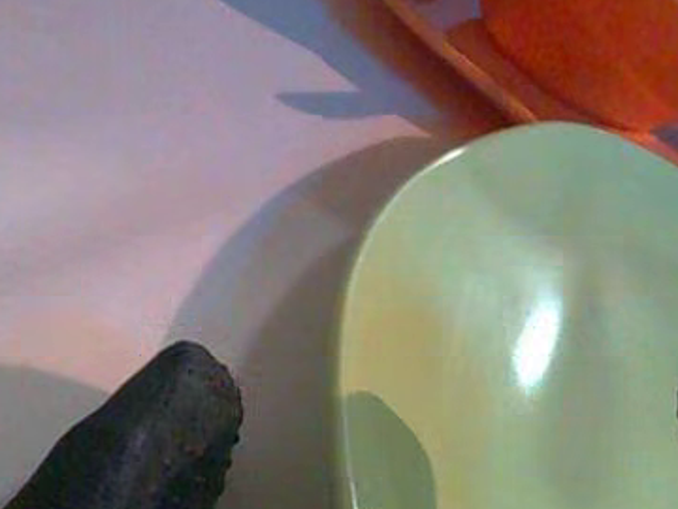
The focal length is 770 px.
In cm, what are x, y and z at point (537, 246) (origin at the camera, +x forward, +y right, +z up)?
(17.5, 4.6, 0.2)

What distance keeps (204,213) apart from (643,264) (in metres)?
0.112

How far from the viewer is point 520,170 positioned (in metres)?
0.181

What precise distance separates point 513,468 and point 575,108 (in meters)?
0.188

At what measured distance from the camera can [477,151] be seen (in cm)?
17.1

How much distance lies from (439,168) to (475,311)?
31 mm

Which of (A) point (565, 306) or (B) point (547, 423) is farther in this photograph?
(A) point (565, 306)

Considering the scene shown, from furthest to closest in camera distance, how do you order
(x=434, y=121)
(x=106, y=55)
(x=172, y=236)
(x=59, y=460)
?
1. (x=434, y=121)
2. (x=106, y=55)
3. (x=172, y=236)
4. (x=59, y=460)

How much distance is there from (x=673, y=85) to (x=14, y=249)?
22.2 centimetres

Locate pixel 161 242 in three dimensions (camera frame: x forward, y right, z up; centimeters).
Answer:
(14.4, -3.3, 0.2)

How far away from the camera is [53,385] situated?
0.367 feet

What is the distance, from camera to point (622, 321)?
17.5 cm

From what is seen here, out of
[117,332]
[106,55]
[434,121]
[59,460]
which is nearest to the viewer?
[59,460]

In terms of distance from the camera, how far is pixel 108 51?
0.608ft

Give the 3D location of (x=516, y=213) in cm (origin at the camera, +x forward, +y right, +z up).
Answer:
(17.5, 4.1, 0.9)

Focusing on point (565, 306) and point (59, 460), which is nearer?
point (59, 460)

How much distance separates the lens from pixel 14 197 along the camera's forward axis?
13.7 cm

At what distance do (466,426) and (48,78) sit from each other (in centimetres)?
11.2

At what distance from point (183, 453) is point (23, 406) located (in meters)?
0.038

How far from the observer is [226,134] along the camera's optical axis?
7.14 inches

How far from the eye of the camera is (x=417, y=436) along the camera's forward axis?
0.119 m

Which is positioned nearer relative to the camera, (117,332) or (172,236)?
(117,332)

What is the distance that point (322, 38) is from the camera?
24.1 cm
